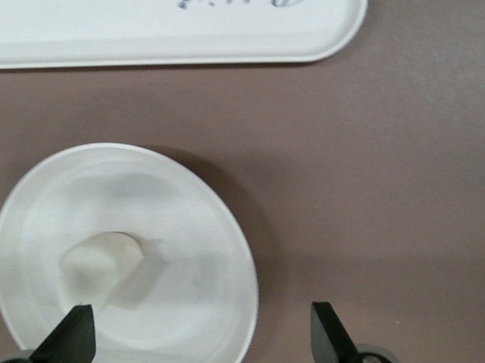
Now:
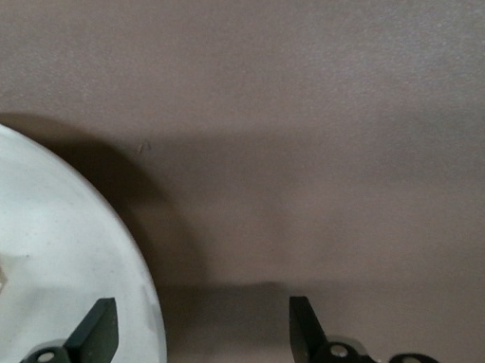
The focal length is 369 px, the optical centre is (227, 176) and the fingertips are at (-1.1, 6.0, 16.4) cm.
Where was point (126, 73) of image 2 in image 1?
[233, 122]
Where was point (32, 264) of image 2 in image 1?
[163, 245]
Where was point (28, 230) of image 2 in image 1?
[162, 222]
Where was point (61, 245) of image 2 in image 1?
[183, 233]
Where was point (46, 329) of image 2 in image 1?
[166, 289]
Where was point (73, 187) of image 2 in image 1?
[197, 195]
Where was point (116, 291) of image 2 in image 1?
[219, 265]
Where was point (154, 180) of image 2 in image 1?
[248, 191]
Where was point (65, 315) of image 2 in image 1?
[182, 280]
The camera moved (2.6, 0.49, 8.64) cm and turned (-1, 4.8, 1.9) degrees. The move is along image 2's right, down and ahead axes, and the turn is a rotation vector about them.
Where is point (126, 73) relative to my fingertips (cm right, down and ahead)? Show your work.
In image 1: (233, 122)
Lens distortion: small
Corrected for the turn = (233, 122) rotated by (1, -4.8, -1.9) degrees = (200, 116)
Disparity in x = 200 - 126 = 74 px
Pixels from centre = 200 - 227 = -27 px
Depth = (focal length · move right - pixels from centre · move ahead) / disparity = (369 · 2.6 - (-27) · 8.64) / 74 = (959.4 - (-233.28)) / 74 = 1192.68 / 74 = 16.1 cm
Right of the camera = (x - centre x) · depth / focal length = (126 - 227) · 16.1 / 369 = -4.4 cm
Down from the camera = (y - centre y) · depth / focal length = (73 - 176) · 16.1 / 369 = -4.5 cm
From the fingertips = (right, down, depth) - fingertips = (-4.4, -4.5, 16.1) - (-1.1, 6.0, 16.4) = (-3.3, -10.5, -0.3) cm
Between the fingers? no
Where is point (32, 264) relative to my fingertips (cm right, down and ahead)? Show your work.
In image 1: (163, 245)
Lens distortion: small
Corrected for the turn = (163, 245) rotated by (1, -4.8, -1.9) degrees = (133, 242)
Disparity in x = 133 - 32 = 101 px
Pixels from centre = 133 - 227 = -94 px
Depth = (focal length · move right - pixels from centre · move ahead) / disparity = (369 · 2.6 - (-94) · 8.64) / 101 = (959.4 - (-812.16)) / 101 = 1771.56 / 101 = 17.5 cm
Right of the camera = (x - centre x) · depth / focal length = (32 - 227) · 17.5 / 369 = -9.2 cm
Down from the camera = (y - centre y) · depth / focal length = (264 - 176) · 17.5 / 369 = 4.2 cm
From the fingertips = (right, down, depth) - fingertips = (-9.2, 4.2, 17.5) - (-1.1, 6.0, 16.4) = (-8.1, -1.8, 1.1) cm
Between the fingers? no
